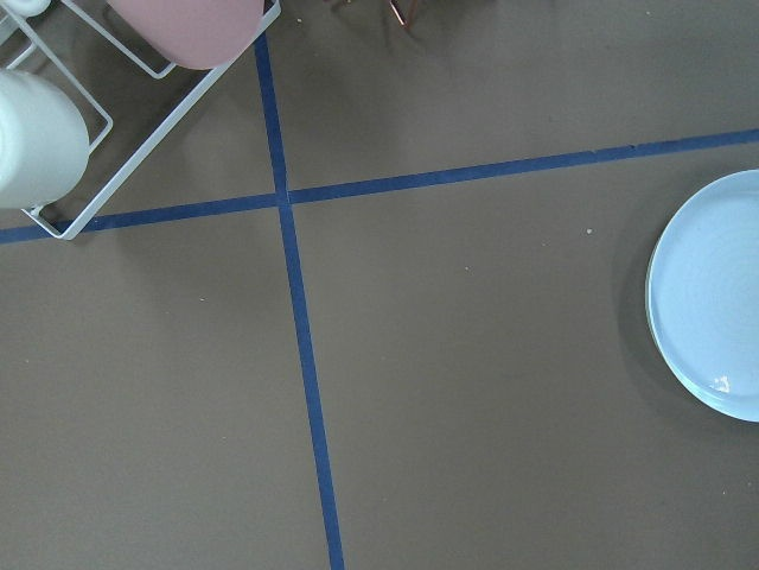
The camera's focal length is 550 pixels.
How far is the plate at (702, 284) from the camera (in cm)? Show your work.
Real span: about 15.8 cm
Edge pixels: (702, 189), (702, 400)
Apparent span = 400 - 189 = 211 px
Distance = focal length * real span / apparent span = 550 * 15.8 / 211 = 41.2 cm
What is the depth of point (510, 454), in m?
0.411
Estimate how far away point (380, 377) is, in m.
0.404
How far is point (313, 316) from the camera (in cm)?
40.1
